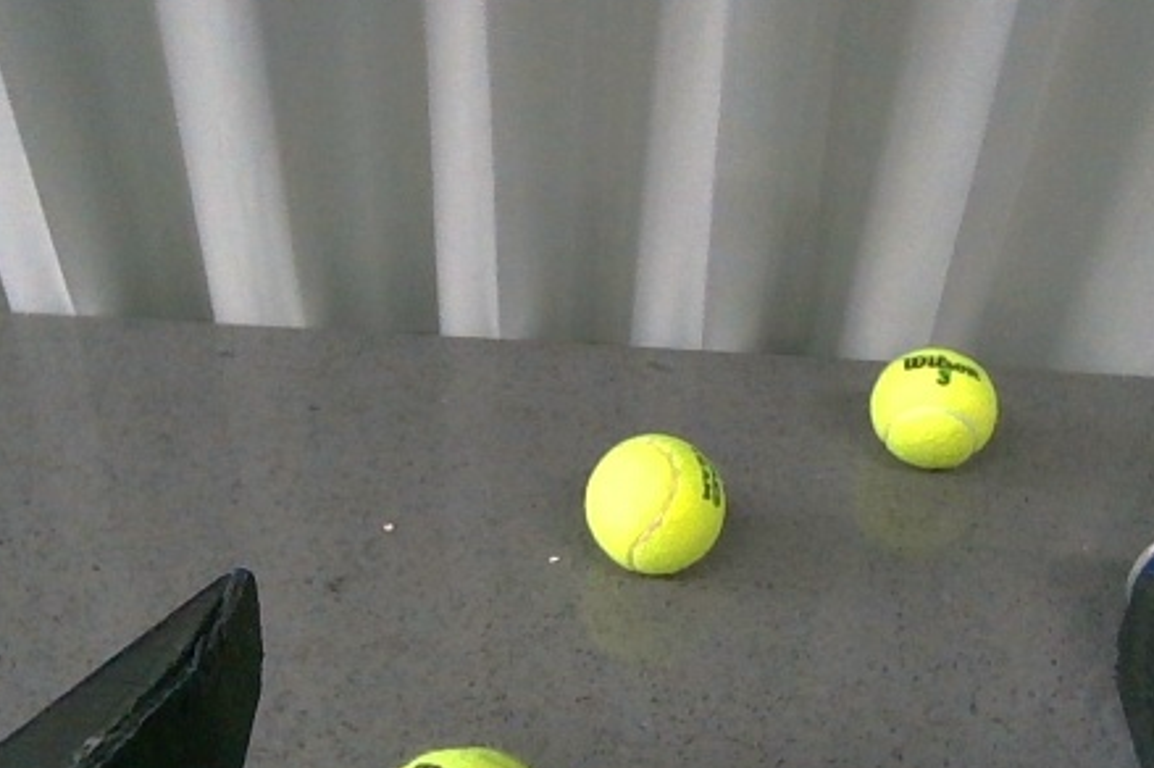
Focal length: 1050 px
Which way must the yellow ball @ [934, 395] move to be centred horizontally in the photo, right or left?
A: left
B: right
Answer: A
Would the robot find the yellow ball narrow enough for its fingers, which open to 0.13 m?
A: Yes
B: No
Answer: A
